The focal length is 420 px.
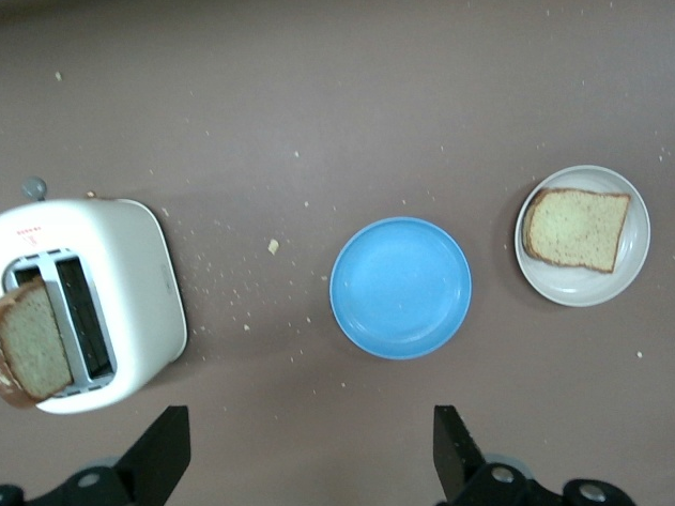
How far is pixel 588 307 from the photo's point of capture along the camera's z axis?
2.029 feet

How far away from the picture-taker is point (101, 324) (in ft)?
1.395

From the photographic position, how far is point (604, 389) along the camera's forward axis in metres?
0.630

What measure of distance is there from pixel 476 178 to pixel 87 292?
1.694 feet

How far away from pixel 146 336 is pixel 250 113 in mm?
320

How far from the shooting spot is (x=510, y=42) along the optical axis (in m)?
0.582

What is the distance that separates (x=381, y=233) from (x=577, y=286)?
0.992ft

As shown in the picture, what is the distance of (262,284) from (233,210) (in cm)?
11.1

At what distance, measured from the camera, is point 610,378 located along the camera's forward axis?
2.064 ft

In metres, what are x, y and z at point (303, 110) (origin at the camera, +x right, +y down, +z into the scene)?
(-0.047, -0.197, 0.575)

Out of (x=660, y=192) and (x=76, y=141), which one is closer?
(x=76, y=141)

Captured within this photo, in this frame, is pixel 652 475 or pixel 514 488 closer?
pixel 514 488

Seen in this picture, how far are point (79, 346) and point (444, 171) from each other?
500mm

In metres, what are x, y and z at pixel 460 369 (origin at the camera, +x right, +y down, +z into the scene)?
(0.184, 0.175, 0.617)

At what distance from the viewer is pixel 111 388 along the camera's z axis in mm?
428

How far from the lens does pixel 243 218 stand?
1.913ft

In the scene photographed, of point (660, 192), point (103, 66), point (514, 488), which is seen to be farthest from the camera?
point (660, 192)

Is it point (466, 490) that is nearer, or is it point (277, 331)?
point (466, 490)

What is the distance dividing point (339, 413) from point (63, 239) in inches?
16.74

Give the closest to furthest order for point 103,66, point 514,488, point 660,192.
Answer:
1. point 514,488
2. point 103,66
3. point 660,192

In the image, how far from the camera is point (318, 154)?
581mm

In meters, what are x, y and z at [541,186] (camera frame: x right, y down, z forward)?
(0.290, -0.094, 0.585)

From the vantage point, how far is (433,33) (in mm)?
575
